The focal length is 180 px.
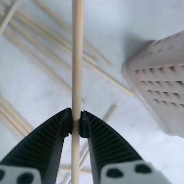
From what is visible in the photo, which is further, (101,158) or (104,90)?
(104,90)

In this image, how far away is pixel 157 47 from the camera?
203 millimetres

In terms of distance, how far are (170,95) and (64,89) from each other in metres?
0.122

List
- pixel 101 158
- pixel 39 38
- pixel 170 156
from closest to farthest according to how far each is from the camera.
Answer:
pixel 101 158
pixel 39 38
pixel 170 156

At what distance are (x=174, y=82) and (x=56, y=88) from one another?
0.429ft

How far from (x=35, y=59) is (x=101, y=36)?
0.085 metres

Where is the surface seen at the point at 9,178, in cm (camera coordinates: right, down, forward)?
(-3.2, 3.4, 6.8)

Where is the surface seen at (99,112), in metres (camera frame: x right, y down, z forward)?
(0.009, 0.027, 0.234)

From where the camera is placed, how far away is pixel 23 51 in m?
0.204

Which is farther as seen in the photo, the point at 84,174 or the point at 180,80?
the point at 84,174

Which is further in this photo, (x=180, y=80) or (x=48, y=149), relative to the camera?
(x=180, y=80)

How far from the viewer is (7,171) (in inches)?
2.82

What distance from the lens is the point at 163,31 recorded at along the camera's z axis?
240 millimetres

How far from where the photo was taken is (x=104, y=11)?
0.219 meters

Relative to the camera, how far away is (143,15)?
231 mm

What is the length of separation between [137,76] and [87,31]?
0.275ft

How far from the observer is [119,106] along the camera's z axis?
23.9 centimetres

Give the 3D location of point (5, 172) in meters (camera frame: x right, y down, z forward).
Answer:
(-0.035, 0.033, 0.071)

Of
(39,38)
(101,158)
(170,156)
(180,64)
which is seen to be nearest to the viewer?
(101,158)

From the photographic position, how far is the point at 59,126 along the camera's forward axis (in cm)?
11.1

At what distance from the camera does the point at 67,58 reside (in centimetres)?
21.7

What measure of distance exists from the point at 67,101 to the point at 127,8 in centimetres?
14.0
